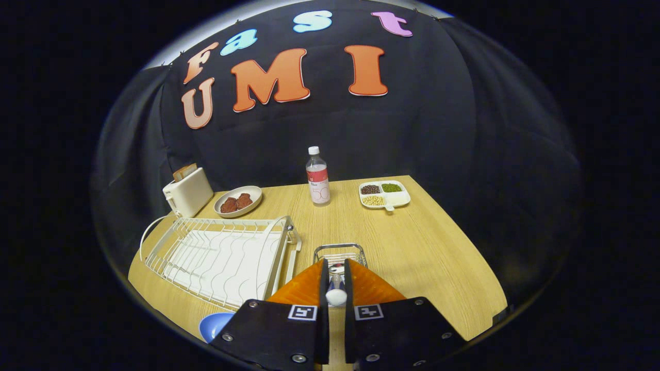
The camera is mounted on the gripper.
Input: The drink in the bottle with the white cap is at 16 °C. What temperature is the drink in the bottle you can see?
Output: The drink in the bottle is at 16 °C.
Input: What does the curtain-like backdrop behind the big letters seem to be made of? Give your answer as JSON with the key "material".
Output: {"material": "fabric"}
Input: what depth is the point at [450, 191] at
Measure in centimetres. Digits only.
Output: 64.1
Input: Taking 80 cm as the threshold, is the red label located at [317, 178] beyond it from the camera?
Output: No.
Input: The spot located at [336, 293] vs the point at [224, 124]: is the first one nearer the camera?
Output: Yes.
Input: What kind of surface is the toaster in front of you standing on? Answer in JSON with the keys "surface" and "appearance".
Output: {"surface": "tabletop", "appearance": "light wood grain"}
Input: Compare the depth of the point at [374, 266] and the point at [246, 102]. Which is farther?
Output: point at [246, 102]
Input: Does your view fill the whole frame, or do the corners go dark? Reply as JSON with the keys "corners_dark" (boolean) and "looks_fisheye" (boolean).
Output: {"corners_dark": true, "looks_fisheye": true}
